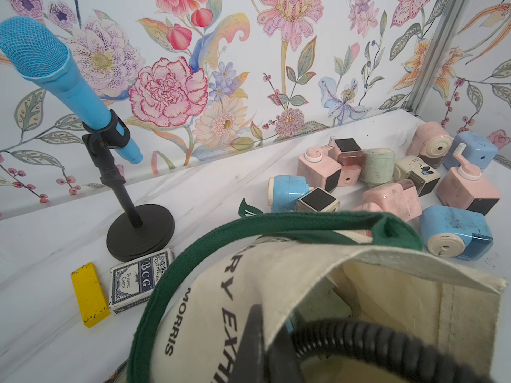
**Question:** Compute the depth of the blue mic near <39, 55> in camera coordinates. Measure in centimeters. Use a full sentence.
**Answer:** In camera coordinates, the blue mic near <39, 55> has a depth of 21.0 centimeters.

**Question:** What's the blue mic near <39, 55>'s width, in centimeters? Use a full sentence.
**Answer:** The span of the blue mic near <39, 55> from edge to edge is 4.1 centimeters.

**Question:** I need the actual distance from the microphone stand near <140, 233> to the blue mic near <39, 55>, not the on-screen one. Measure in centimeters. Use a full sentence.
**Answer:** The straight-line distance between the microphone stand near <140, 233> and the blue mic near <39, 55> is 26.4 centimeters.

